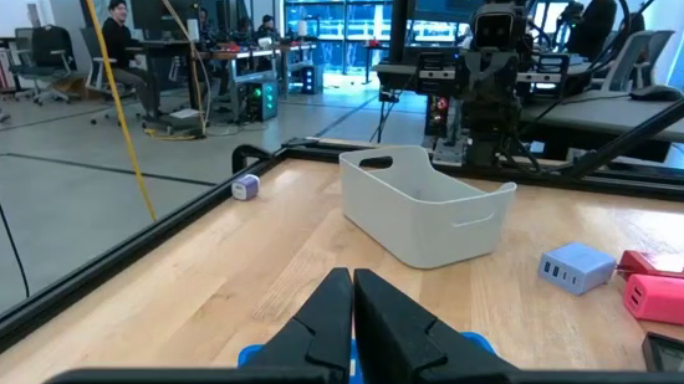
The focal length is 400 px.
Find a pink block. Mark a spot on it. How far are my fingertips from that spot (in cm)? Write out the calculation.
Where the fingertips would meet: at (350, 281), depth ≈ 11.0 cm
Pink block: at (662, 298), depth ≈ 34.5 cm
Forward = object depth − fingertip depth = 34.5 − 11.0 = 23.5 cm
Right of the fingertips ≈ 29.2 cm
Down from the fingertips ≈ 5.7 cm
Straight-line distance = √(forward² + right² + down²) = √(23.5² + 29.2² + 5.7²) = 37.9 cm
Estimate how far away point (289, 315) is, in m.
0.365
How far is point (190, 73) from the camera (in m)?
3.990
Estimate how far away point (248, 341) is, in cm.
33.4
